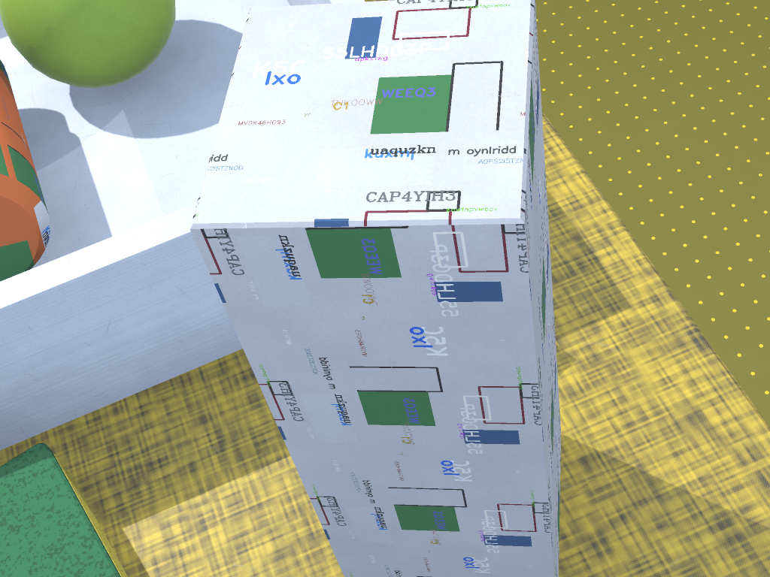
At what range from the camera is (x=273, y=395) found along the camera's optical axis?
28.5cm

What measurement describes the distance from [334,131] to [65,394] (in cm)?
24.5

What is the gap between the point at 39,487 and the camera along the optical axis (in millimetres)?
408

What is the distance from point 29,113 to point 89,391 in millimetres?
189

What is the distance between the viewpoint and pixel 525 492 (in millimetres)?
312

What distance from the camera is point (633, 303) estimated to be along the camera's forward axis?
0.452 meters

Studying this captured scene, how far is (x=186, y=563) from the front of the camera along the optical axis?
0.413m

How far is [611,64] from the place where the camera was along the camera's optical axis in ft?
4.665

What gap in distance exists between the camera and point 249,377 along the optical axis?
18.07 inches

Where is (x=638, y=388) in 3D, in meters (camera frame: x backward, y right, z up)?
(-0.429, 0.095, -0.038)

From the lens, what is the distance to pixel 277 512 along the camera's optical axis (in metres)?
0.420

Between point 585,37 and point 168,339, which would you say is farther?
point 585,37

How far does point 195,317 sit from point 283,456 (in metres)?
0.064

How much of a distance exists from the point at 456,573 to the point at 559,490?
6.1 centimetres

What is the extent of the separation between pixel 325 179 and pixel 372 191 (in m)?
0.011

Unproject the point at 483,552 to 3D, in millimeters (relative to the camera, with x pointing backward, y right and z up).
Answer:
(-347, 30, -80)

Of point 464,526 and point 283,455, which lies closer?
point 464,526

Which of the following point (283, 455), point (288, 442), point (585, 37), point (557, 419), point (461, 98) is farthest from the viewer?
point (585, 37)

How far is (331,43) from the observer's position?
0.860 feet

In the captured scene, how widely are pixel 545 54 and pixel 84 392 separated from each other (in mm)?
1105

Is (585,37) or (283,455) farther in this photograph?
(585,37)

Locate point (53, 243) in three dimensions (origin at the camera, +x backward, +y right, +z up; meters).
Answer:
(-0.517, -0.150, 0.020)

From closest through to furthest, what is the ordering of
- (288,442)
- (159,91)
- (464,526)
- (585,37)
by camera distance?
(288,442) < (464,526) < (159,91) < (585,37)
